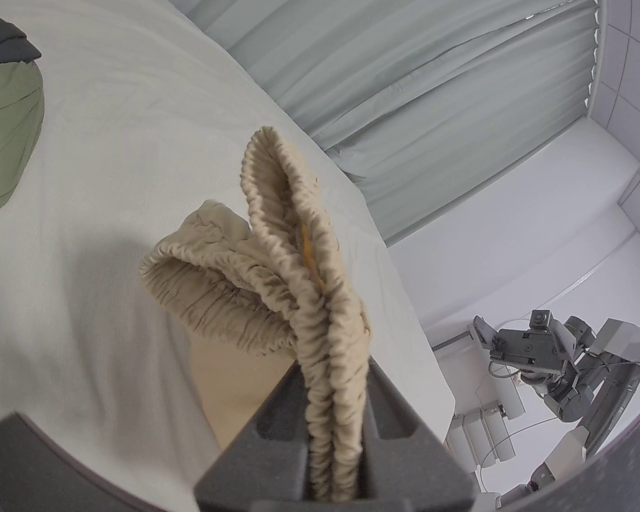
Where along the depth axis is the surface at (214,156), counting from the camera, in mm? 362 millimeters
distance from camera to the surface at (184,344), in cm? 19.4 centimeters
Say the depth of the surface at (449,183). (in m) 1.682 meters
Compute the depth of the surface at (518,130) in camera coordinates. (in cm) 130.3 centimeters
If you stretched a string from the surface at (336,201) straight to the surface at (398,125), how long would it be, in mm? 742 millimeters
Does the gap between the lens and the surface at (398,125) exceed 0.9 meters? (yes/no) yes
